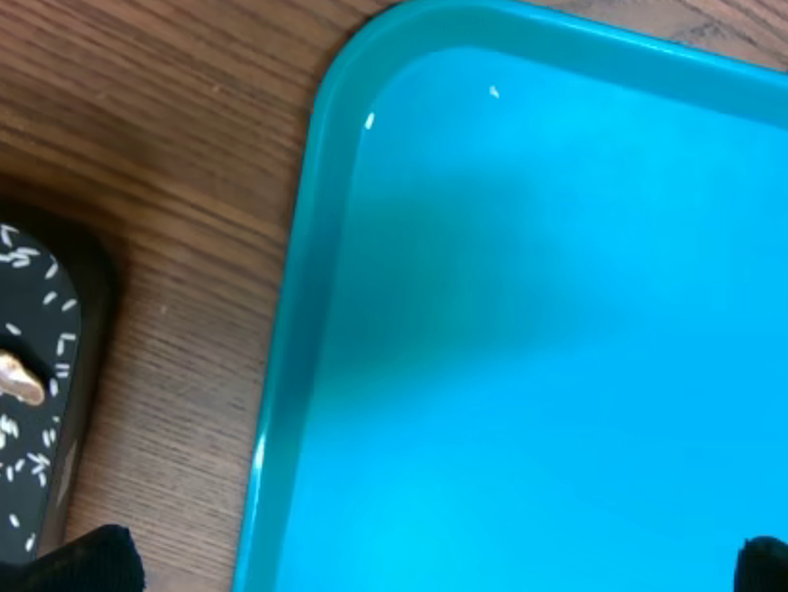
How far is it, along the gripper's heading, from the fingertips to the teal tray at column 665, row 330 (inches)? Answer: 5.7 inches.
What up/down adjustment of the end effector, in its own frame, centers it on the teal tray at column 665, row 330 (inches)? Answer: 1.2 inches down.
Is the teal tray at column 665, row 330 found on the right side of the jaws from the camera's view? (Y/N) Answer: Y.
